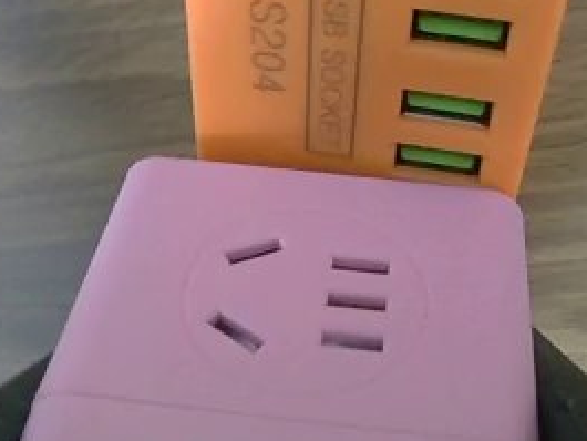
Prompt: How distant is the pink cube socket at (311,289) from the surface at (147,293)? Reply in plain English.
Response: I'd say 2.1 cm.

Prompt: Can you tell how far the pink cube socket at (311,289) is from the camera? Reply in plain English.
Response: That's 11.2 cm.

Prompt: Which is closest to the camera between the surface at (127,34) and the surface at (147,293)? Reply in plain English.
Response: Looks like the surface at (147,293).

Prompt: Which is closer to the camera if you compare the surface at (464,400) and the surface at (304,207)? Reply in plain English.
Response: Should be the surface at (464,400).

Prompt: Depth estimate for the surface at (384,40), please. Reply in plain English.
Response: 11.2 cm or so.

